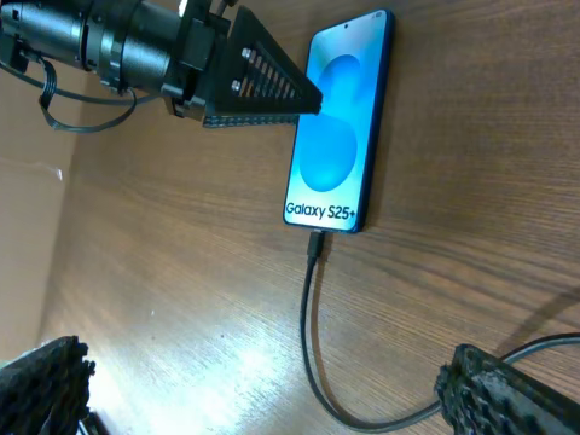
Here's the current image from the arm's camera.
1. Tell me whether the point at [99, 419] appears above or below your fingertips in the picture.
below
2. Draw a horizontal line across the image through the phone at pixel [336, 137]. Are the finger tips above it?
no
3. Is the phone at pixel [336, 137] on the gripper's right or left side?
right
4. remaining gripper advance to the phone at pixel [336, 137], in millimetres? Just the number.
214
